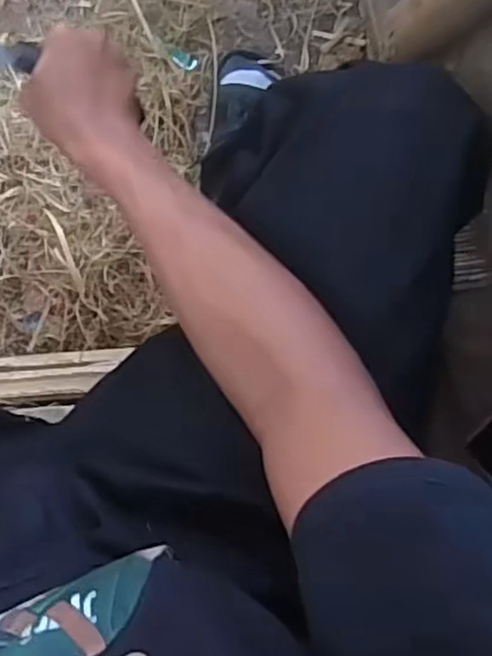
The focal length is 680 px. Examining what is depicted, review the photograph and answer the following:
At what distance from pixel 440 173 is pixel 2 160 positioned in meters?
0.60

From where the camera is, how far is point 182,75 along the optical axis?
0.84 meters

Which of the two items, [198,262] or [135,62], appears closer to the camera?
[198,262]

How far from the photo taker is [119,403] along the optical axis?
51.4 centimetres

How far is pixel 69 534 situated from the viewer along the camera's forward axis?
1.351 feet

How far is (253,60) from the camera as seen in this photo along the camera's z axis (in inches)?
34.06

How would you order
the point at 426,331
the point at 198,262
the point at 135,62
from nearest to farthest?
the point at 198,262
the point at 426,331
the point at 135,62

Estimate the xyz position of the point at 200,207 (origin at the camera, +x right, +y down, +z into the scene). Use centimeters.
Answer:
(-2.9, -7.5, 41.5)

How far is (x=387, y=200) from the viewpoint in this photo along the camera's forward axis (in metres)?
0.40

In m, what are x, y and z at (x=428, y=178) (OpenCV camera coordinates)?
(0.101, -0.087, 0.398)

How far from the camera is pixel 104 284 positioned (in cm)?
83.2

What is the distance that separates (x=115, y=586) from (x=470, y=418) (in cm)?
40.9

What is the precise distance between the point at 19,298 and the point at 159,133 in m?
0.28

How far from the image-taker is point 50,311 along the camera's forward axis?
84.2cm

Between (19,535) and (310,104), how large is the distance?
0.32m

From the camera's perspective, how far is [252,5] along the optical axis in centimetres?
86.4

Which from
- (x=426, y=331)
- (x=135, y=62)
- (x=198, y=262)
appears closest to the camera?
(x=198, y=262)

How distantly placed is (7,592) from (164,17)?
0.72m

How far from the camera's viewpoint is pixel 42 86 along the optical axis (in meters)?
0.45

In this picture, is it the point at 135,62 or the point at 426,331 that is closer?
the point at 426,331

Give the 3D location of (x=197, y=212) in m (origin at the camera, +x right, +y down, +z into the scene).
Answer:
(-0.031, -0.072, 0.413)

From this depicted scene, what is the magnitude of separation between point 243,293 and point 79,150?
16.7 cm
